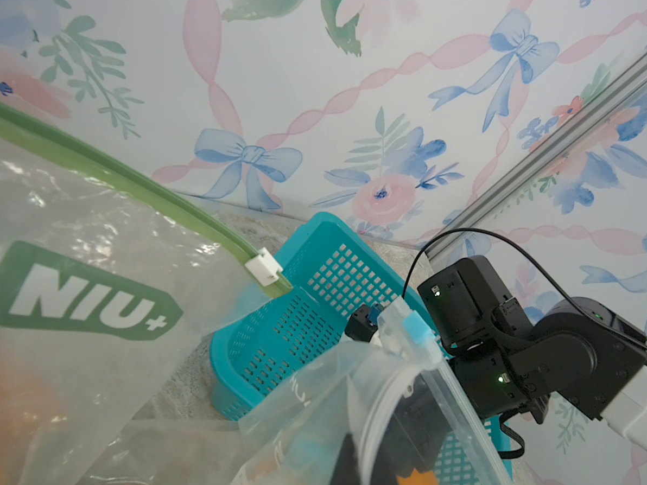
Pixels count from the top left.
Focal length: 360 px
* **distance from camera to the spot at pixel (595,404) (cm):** 24.4
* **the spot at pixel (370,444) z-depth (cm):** 8.5
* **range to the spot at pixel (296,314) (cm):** 49.2
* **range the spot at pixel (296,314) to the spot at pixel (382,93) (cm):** 30.1
